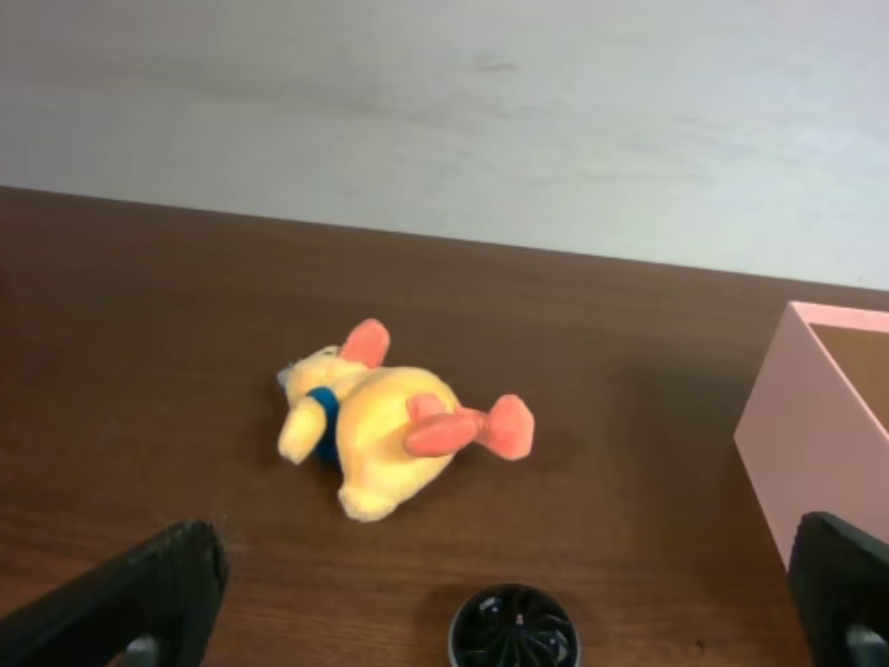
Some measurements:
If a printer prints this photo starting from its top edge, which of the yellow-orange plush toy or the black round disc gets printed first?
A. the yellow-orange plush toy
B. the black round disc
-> A
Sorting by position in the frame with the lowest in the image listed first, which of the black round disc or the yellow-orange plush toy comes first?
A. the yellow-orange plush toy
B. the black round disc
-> B
